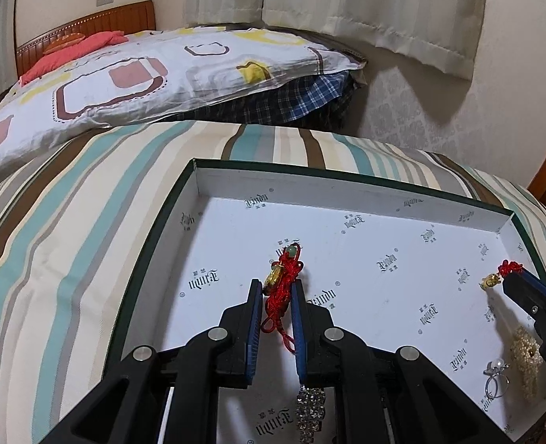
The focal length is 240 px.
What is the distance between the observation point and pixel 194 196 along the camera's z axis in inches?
6.98

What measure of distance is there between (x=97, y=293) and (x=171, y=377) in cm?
10.7

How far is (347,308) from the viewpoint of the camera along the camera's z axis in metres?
0.136

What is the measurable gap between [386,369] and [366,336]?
0.072 metres

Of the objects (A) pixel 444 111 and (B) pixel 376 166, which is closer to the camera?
(B) pixel 376 166

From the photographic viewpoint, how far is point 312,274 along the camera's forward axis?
15.1cm

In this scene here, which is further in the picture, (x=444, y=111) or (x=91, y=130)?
(x=444, y=111)

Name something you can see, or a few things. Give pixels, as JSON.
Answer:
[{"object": "red-cord gold charm", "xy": [280, 284]}]

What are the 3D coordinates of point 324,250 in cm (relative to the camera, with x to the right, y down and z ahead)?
(3.6, 2.0, 16.5)

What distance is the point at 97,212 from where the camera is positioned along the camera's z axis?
0.170m

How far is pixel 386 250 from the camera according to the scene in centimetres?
16.8

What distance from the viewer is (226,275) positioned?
146 millimetres

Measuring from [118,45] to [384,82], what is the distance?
1471 mm

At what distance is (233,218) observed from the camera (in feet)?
0.583

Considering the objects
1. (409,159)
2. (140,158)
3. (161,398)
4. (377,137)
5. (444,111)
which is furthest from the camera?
(377,137)

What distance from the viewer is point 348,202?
0.611ft

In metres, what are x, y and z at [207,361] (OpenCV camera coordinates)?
(-0.019, 0.040, 0.060)

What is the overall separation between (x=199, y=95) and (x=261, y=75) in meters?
0.169
